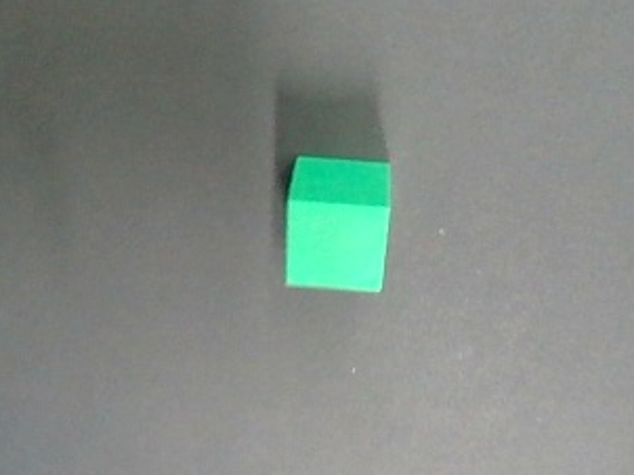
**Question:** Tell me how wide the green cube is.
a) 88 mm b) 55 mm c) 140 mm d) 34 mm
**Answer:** d

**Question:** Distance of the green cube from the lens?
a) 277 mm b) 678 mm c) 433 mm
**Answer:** a

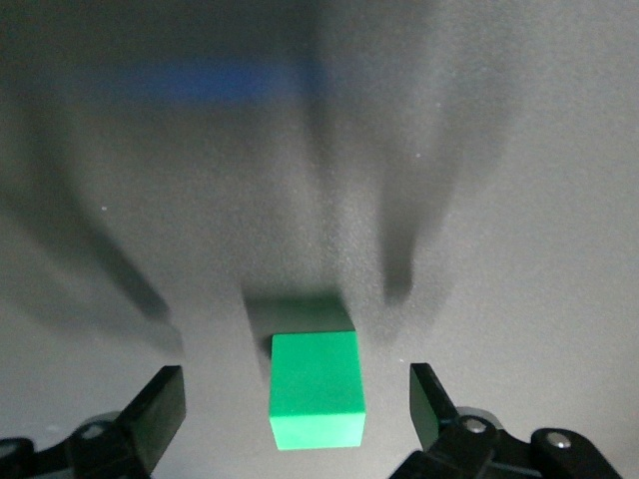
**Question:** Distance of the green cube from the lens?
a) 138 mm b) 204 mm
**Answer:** a

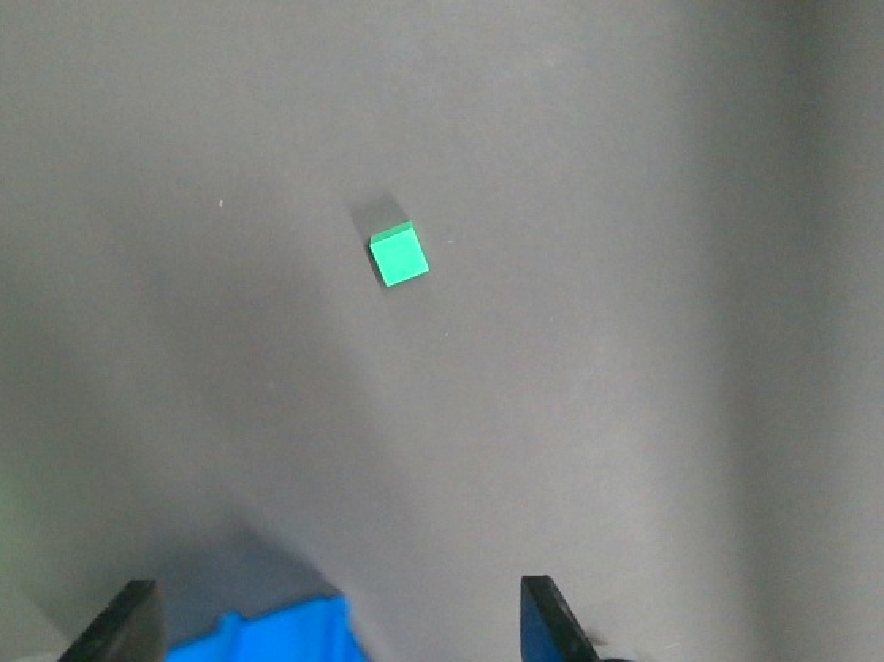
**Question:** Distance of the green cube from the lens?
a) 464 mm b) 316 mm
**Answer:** a

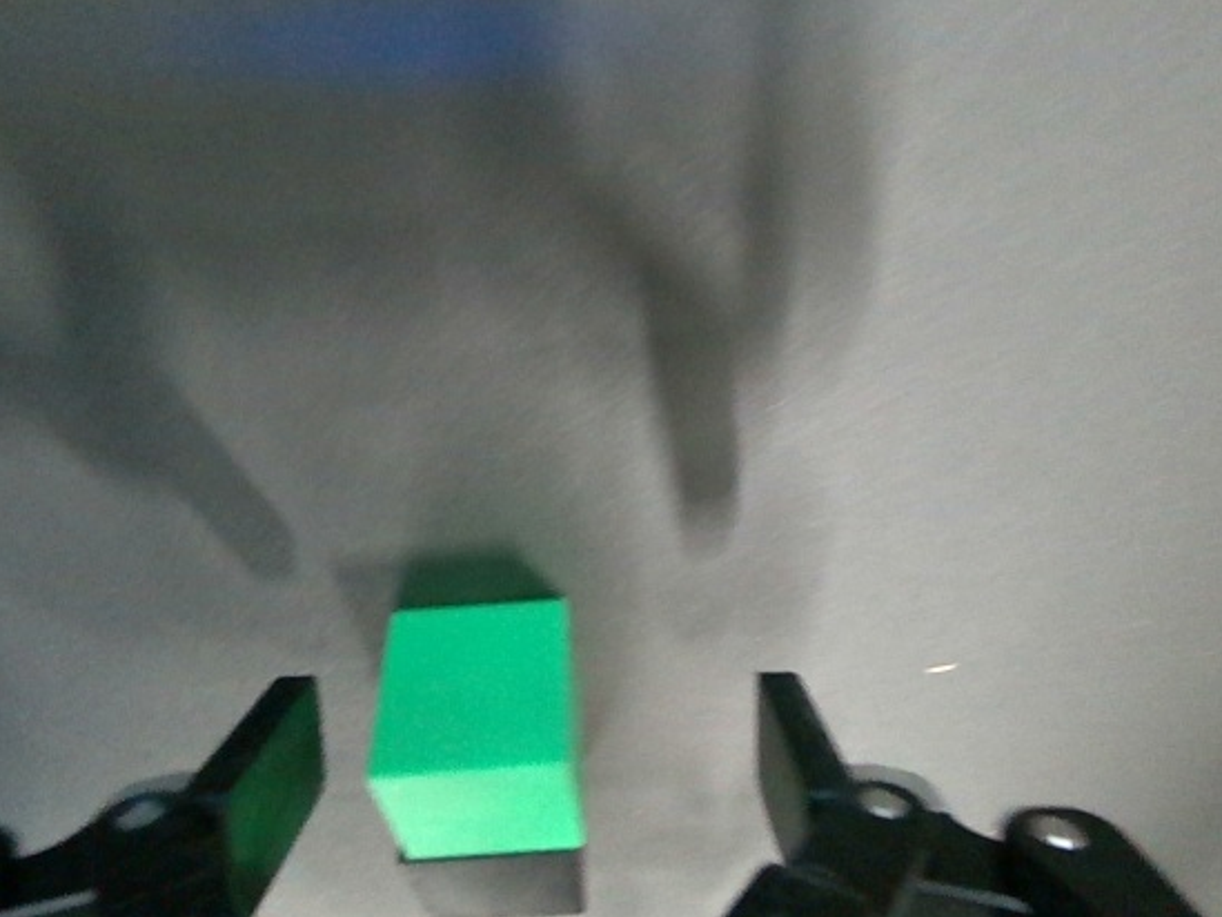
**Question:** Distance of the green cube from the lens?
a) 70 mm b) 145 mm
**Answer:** b

